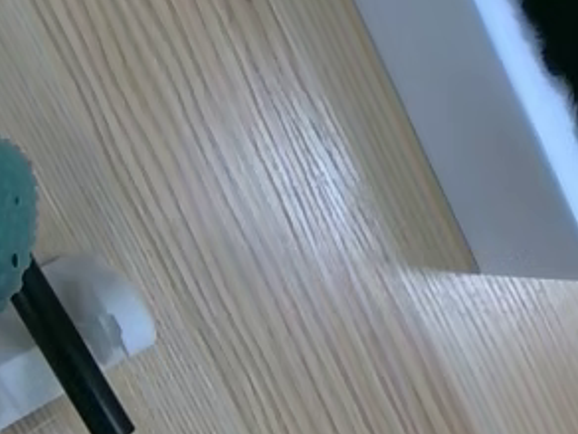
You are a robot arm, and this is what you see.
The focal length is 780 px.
the point at 535,10 range from camera (centimetres): 24.6
farther one between the point at 416,84 and the point at 68,322: point at 416,84
the point at 297,215 or the point at 68,369 in front: point at 68,369
camera-to-point at 402,433 distance (centimetres): 31.8
the point at 448,155 depth (from camera) (centimetres): 30.5
Euclidean the point at 448,155–the point at 297,215 (centimetres): 6.4
